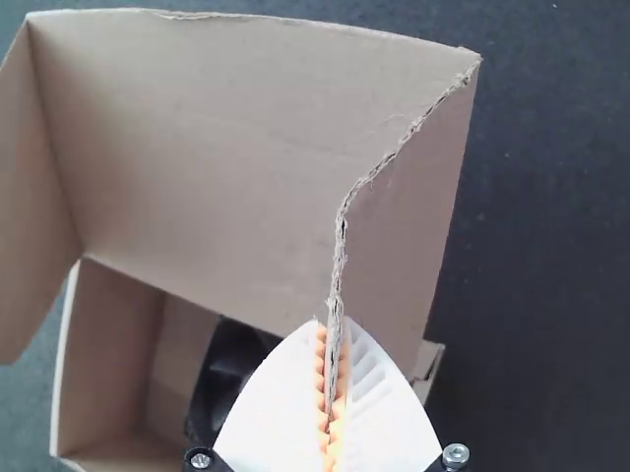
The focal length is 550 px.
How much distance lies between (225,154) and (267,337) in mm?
117

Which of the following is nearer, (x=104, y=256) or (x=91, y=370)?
(x=104, y=256)

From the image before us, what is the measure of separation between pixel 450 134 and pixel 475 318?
0.14 m

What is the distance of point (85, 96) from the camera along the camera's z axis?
0.20 metres

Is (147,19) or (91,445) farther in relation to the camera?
(91,445)

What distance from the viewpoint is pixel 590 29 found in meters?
0.26

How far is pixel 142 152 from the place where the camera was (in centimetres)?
20.1

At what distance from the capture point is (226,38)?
172 mm

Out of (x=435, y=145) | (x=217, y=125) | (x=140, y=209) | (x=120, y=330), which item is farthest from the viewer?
(x=120, y=330)

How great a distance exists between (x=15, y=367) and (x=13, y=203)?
0.829 ft

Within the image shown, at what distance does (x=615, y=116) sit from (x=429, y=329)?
6.40 inches

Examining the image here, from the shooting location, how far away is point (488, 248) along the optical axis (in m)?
0.27

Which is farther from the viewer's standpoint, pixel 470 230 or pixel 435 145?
pixel 470 230

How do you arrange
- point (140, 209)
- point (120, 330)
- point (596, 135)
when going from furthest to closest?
point (120, 330) > point (596, 135) > point (140, 209)

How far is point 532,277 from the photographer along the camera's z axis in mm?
267

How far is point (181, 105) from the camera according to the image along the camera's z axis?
0.613ft

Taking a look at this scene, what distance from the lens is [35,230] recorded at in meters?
0.21

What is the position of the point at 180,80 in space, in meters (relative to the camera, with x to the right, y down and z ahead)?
(-0.051, -0.061, 0.183)

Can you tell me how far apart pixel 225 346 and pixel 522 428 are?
0.549 feet

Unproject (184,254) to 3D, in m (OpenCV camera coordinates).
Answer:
(-0.055, 0.003, 0.212)

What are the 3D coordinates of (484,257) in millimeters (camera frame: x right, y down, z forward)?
(85, 5, 275)

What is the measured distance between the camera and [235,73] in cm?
17.6

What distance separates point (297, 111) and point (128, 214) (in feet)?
0.30
